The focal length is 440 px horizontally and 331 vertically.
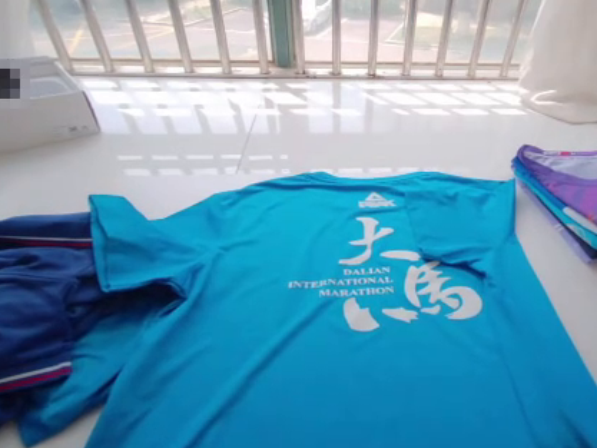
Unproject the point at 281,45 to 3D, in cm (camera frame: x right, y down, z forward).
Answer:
(-6.1, -65.9, 118.9)

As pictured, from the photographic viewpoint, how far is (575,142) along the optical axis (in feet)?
3.188

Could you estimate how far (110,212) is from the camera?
53.0cm

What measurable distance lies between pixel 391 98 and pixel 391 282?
815 millimetres

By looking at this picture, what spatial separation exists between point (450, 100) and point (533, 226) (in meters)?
0.671

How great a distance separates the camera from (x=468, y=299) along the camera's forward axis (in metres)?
0.471

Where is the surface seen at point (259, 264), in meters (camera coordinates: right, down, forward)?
(-0.038, 0.055, 0.541)

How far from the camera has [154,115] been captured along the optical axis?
4.568ft

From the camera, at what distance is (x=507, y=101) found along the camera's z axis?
1.039 meters

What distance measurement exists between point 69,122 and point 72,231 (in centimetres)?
56.5

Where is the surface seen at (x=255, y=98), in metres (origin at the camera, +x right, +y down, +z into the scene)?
(-0.130, -0.481, 1.281)

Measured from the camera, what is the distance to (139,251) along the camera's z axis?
20.33 inches

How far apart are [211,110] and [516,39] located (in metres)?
0.941

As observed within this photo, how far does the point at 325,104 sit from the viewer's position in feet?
4.133

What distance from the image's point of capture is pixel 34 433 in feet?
1.414

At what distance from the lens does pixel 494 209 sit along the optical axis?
1.892 feet
